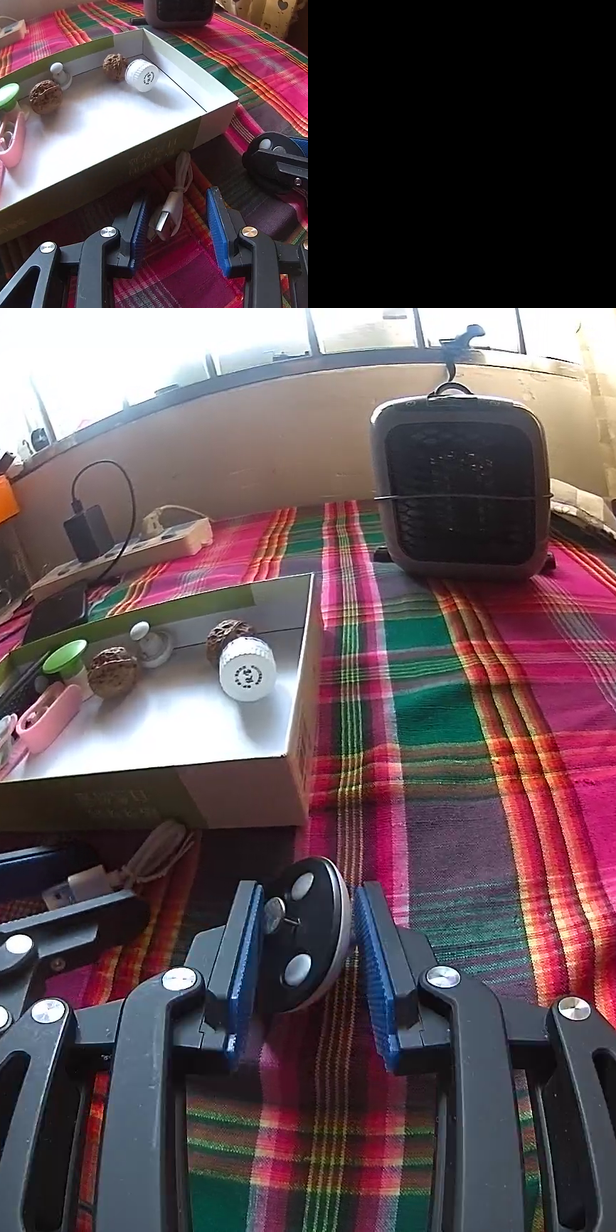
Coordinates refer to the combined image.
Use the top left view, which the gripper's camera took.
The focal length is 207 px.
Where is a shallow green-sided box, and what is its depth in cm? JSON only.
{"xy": [212, 121], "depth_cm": 14.1}
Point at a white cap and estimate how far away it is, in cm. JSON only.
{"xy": [142, 77], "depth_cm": 17.2}
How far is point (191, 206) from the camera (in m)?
0.127
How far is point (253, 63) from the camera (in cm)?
25.4
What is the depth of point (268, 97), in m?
0.208
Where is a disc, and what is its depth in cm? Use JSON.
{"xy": [275, 140], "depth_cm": 13.9}
